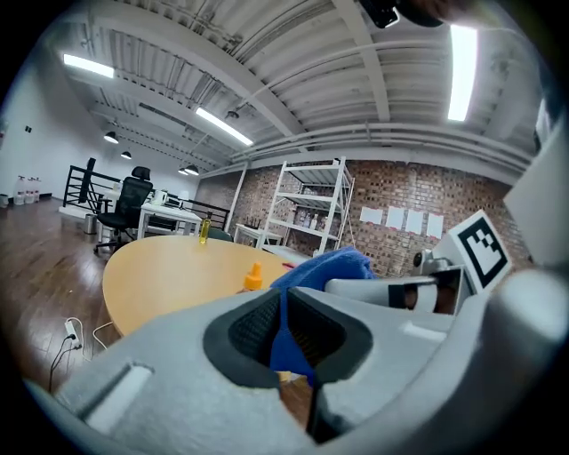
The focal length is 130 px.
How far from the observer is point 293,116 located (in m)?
2.062

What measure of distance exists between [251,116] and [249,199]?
1.997 meters

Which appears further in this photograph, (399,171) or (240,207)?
(240,207)

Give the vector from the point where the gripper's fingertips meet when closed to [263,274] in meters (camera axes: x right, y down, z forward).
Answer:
(-0.105, 0.187, 0.503)

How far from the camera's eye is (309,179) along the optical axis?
225.3 cm

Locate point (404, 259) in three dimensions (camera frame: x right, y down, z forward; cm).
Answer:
(153.0, 46.2, 134.7)

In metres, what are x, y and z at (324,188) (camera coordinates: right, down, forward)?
(0.715, -0.613, 2.251)

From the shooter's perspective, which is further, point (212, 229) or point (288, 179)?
point (288, 179)

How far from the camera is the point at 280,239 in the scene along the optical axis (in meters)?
2.586

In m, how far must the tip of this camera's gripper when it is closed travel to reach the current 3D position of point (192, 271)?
0.481

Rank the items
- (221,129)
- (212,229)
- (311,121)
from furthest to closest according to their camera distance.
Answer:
(221,129), (311,121), (212,229)

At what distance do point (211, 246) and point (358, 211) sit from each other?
6.251 feet

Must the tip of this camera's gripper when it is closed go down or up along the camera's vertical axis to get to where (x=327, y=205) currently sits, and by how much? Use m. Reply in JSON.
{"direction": "up", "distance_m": 0.316}

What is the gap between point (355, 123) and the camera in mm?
1794

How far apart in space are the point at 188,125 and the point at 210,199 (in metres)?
2.976

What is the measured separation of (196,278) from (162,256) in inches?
7.99

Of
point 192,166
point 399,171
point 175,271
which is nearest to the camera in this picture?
point 175,271

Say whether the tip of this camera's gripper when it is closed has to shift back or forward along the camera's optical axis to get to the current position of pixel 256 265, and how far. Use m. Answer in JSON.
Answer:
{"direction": "forward", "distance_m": 0.110}

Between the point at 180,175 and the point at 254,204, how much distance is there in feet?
12.781

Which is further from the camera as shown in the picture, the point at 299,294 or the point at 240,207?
the point at 240,207

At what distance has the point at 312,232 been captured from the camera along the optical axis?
5.195 ft

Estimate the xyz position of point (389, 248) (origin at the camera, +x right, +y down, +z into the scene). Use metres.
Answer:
(1.390, 0.324, 1.485)

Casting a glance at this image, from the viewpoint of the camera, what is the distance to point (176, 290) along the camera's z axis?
295mm

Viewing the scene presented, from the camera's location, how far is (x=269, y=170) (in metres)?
3.262

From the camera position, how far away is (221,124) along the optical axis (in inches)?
74.17

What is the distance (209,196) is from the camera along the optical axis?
5148 millimetres

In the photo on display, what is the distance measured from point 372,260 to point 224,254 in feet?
5.901
